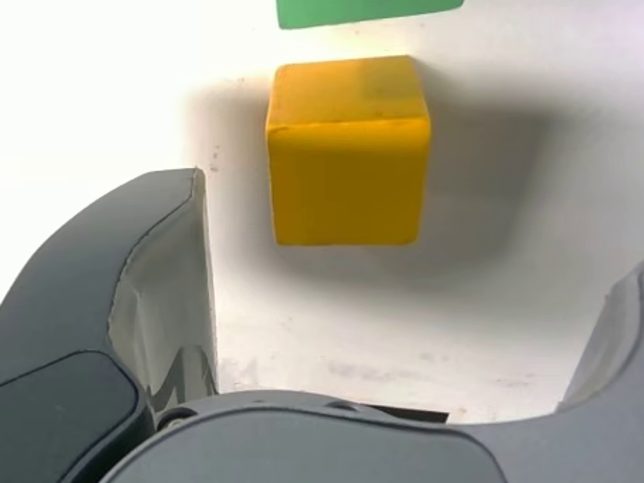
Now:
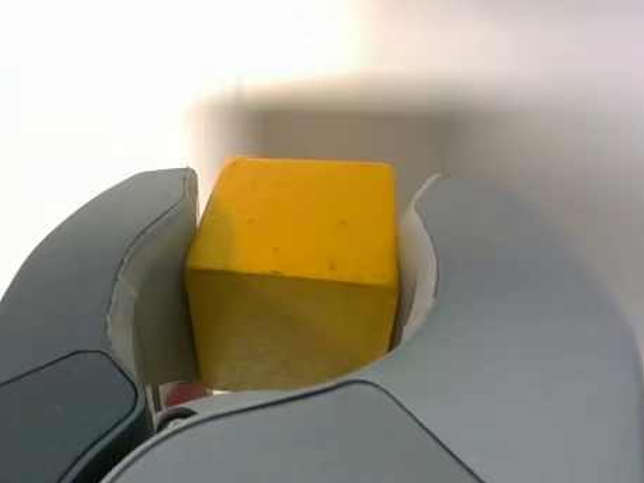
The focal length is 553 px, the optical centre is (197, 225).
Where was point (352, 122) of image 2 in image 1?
hidden
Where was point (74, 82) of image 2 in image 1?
[63, 158]
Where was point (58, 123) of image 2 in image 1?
[47, 191]
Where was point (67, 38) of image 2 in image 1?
[58, 123]
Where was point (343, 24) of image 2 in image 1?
hidden
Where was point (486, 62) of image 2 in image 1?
hidden
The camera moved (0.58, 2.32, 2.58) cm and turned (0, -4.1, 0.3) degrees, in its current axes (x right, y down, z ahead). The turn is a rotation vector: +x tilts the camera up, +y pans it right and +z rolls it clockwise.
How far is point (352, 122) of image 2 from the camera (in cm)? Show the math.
Same point in image 1: hidden, so can't triangulate
Depth ≈ 17.1 cm
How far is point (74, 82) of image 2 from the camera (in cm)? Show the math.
Same point in image 1: (63, 158)
Lens distortion: small
Without the rotation = (63, 158) rotated by (0, 4.1, -0.3) degrees = (104, 160)
Shift in y = 160 - 82 = 78 px
Pixels from centre = 160 - 225 = -65 px
Depth = (focal length · move down - pixels from centre · move ahead) / shift = (553 · 2.32 - (-65) · 2.58) / 78 = (1282.96 - (-167.7)) / 78 = 1450.66 / 78 = 18.6 cm
